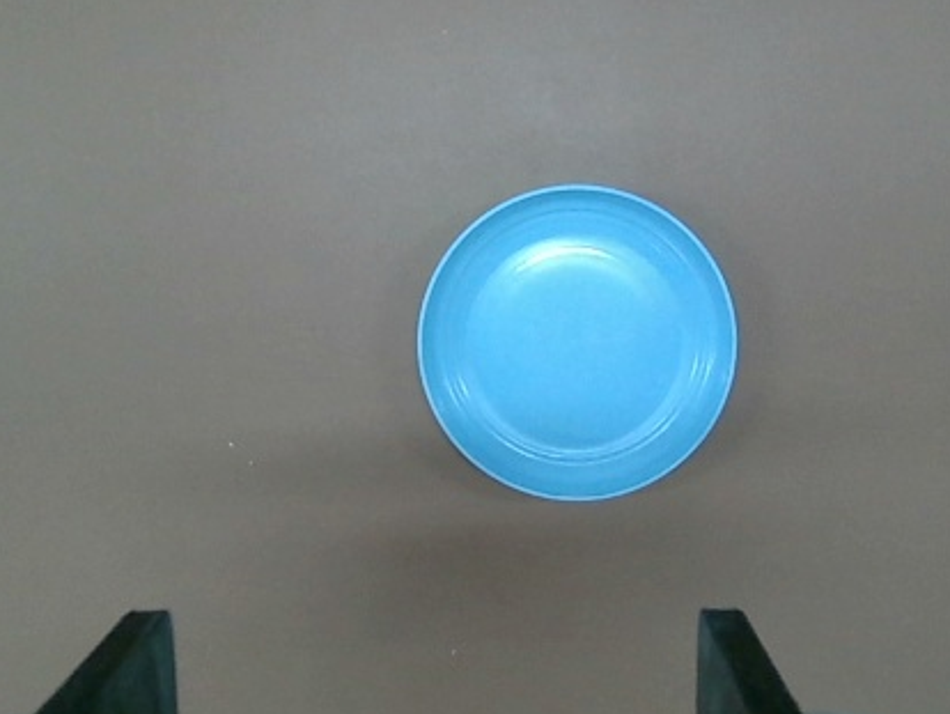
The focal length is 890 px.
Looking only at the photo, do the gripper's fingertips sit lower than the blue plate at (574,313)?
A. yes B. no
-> A
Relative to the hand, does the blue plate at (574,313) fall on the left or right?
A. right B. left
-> A
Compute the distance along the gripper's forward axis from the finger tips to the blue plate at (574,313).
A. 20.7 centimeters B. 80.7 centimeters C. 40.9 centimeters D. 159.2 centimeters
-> C
